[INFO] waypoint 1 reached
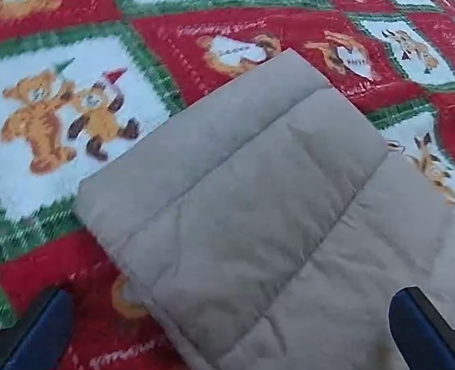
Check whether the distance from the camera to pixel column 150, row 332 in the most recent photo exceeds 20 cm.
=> No
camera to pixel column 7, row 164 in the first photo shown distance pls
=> About 10 cm.
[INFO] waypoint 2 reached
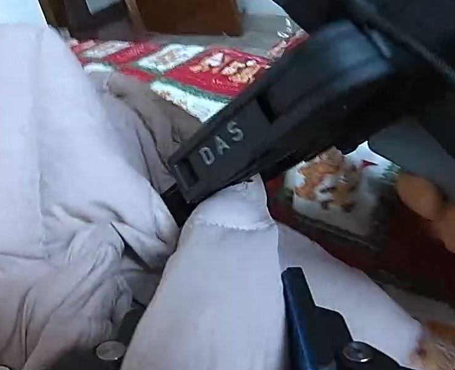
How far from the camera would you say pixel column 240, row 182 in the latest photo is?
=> 14 cm, roughly.
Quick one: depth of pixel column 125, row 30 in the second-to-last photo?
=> The camera is 15 cm from pixel column 125, row 30 in the second-to-last photo.
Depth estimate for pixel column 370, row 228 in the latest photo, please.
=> It's roughly 21 cm from the lens.
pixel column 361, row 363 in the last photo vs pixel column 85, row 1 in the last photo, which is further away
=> Farther: pixel column 85, row 1 in the last photo
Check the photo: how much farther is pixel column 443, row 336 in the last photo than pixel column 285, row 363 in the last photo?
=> Roughly 6 cm farther from the camera.
